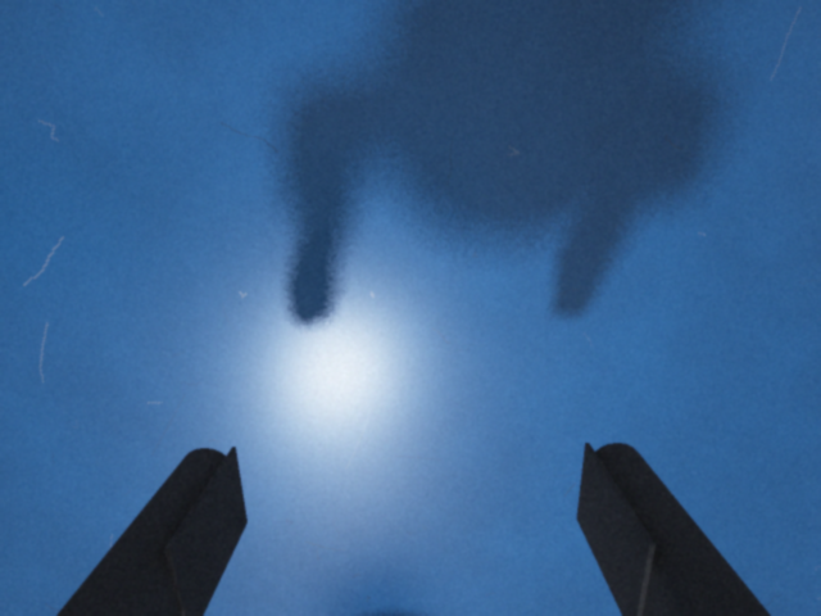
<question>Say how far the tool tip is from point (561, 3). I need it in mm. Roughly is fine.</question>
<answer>Around 142 mm.</answer>
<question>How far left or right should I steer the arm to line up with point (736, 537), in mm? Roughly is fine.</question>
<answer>Right by 138 mm.</answer>
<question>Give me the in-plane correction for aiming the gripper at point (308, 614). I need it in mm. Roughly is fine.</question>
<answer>Left by 45 mm, down by 118 mm.</answer>
